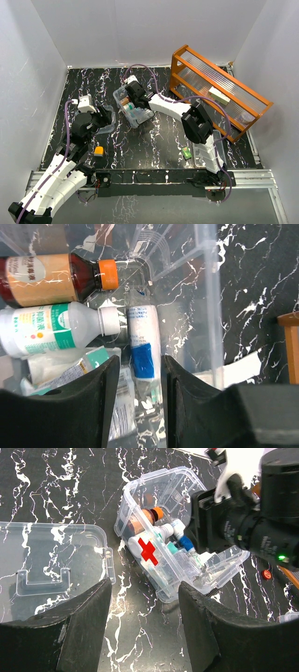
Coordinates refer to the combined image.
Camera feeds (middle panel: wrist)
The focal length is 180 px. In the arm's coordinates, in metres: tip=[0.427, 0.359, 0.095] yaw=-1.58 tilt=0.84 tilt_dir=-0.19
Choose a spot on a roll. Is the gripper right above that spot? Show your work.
Roll: pixel (142, 340)
Spot straight below the gripper: (132, 350)
Offset right in the image ≈ 0.011 m
Offset up in the image ≈ 0.011 m
Image right, in the arm's axes = (cos(yaw), sin(yaw)) = (cos(-1.58), sin(-1.58)) = (-0.009, -1.000)
Image up, in the arm's axes = (-sin(yaw), cos(yaw)) = (1.000, -0.009)
Move = offset right · image right + offset up · image up = 0.011 · (-0.009, -1.000) + 0.011 · (1.000, -0.009) = (0.011, -0.011) m
New position = tip + move = (0.427, 0.359) + (0.011, -0.011) = (0.438, 0.348) m
Distance to move = √(0.011² + (-0.011)²) = 0.016 m
Lined up (within 0.02 m)? 0.016 < 0.02, so yes
